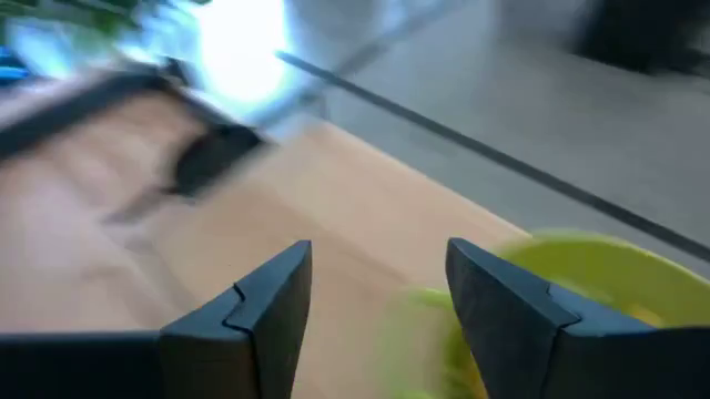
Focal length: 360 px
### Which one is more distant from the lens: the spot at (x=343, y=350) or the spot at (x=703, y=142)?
the spot at (x=703, y=142)

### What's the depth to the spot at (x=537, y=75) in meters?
2.11 m

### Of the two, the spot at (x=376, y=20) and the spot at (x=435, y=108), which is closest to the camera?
the spot at (x=435, y=108)

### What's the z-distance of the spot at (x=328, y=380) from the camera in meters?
0.21 m

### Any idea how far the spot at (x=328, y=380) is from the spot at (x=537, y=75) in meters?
2.35 m

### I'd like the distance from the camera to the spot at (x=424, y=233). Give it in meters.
0.28 m

